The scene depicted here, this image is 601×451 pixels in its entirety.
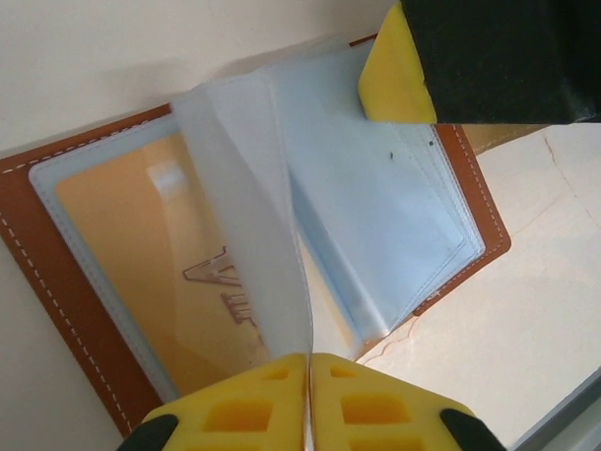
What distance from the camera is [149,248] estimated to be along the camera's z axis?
0.114 m

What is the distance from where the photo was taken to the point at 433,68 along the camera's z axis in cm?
10.4

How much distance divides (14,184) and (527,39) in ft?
0.427

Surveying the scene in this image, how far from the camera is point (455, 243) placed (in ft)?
0.508

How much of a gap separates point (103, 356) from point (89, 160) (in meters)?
0.056

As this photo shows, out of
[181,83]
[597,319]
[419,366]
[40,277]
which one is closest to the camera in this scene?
[40,277]

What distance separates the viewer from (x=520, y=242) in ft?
0.597

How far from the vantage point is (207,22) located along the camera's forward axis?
12.9 centimetres

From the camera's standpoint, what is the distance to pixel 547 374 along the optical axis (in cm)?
18.3

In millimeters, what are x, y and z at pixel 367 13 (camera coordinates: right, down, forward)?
(27, -86, 156)

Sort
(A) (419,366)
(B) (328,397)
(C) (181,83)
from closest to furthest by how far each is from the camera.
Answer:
(B) (328,397) → (C) (181,83) → (A) (419,366)

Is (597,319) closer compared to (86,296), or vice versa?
(86,296)

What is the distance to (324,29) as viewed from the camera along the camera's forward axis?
147mm

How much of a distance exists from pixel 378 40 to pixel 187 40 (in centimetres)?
6.1

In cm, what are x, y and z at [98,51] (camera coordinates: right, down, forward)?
(-6.0, -5.2, 11.5)

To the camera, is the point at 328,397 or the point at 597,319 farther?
the point at 597,319

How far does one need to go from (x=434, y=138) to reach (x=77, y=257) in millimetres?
133

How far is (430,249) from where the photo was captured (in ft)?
0.485

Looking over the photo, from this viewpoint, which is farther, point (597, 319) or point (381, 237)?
point (597, 319)

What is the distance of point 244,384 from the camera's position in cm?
7.4

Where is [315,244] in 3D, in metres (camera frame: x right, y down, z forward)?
(0.005, 0.006, 0.129)

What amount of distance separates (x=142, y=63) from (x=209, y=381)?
100 mm

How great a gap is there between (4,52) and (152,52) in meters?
0.038
